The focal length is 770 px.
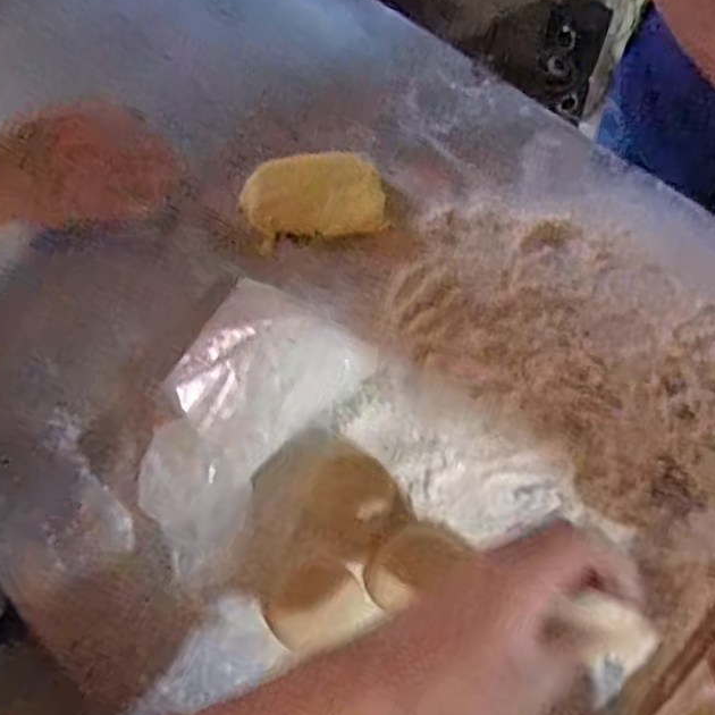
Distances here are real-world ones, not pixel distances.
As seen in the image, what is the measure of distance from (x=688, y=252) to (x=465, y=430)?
270 millimetres

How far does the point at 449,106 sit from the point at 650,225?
23.3 cm

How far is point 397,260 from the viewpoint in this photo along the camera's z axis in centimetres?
65.0

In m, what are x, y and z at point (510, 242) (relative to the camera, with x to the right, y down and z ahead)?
(0.134, -0.101, 0.672)

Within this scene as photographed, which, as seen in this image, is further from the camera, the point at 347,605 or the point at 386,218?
the point at 386,218

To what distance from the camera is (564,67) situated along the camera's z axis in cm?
183.1

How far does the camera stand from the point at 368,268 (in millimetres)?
650

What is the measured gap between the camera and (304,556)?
1.695ft

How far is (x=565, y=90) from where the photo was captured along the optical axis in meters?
1.865

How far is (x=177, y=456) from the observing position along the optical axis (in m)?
0.477

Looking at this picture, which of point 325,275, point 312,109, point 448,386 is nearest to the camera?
point 448,386

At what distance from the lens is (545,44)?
72.23 inches

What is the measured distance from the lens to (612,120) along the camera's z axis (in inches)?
30.21

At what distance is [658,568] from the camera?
520 mm

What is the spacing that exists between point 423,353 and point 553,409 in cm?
10.7

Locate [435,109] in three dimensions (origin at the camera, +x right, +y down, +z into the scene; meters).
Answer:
(0.078, -0.248, 0.768)

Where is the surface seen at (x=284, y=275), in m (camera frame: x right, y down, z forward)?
(-0.062, -0.070, 0.655)

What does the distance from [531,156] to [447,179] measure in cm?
8.7

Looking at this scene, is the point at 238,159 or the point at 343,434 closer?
the point at 343,434

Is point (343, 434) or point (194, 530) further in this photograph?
point (343, 434)

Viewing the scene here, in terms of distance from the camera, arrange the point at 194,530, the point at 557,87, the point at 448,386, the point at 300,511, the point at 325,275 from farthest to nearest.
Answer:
the point at 557,87
the point at 325,275
the point at 448,386
the point at 300,511
the point at 194,530

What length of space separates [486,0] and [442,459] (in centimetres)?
175.4

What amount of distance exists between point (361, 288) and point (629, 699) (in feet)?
1.167
